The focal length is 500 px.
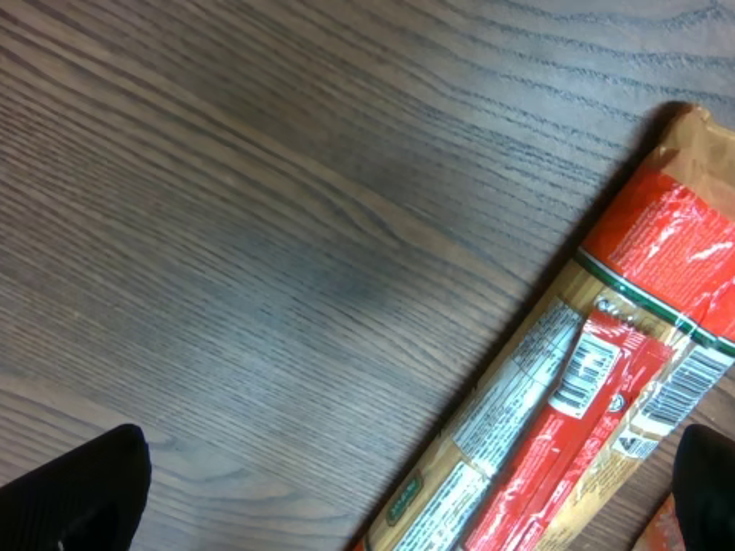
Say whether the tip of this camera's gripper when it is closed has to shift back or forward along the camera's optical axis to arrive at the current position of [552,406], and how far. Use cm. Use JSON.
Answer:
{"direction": "forward", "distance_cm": 9.7}

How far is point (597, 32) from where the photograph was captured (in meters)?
0.180

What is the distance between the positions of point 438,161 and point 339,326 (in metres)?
0.086

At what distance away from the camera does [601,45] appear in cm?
18.1

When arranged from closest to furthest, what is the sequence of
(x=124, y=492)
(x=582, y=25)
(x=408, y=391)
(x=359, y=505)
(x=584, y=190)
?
(x=124, y=492) → (x=582, y=25) → (x=584, y=190) → (x=408, y=391) → (x=359, y=505)

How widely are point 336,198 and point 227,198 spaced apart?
46 mm

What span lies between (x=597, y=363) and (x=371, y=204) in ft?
0.360

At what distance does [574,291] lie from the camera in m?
0.189

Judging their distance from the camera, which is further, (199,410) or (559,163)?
(199,410)

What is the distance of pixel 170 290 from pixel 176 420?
71 mm

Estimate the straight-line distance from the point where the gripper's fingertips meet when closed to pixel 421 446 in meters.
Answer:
0.165

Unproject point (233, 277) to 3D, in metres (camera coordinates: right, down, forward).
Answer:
(-0.059, 0.001, 0.226)

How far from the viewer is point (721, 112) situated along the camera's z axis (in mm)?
185

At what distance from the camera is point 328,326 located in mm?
230

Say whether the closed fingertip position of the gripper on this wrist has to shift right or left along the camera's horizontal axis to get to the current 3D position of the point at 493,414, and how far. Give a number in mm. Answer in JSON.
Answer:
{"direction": "right", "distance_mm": 48}

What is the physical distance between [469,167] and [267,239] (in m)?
0.091

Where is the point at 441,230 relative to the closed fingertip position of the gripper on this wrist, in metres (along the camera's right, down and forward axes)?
(0.026, -0.053, 0.115)

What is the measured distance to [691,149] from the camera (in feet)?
0.557

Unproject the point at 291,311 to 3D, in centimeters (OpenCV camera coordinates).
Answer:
(-3.4, 1.6, 23.0)

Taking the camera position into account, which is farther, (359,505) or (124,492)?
(359,505)

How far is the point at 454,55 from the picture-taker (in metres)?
0.187

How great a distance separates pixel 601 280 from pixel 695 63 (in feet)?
0.298

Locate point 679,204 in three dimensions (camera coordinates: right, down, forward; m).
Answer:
(0.110, -0.025, 0.167)

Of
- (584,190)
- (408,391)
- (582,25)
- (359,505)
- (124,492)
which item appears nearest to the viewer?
(124,492)

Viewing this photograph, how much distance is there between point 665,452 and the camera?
0.240 meters

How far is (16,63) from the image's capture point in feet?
0.664

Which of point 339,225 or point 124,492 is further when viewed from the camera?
point 339,225
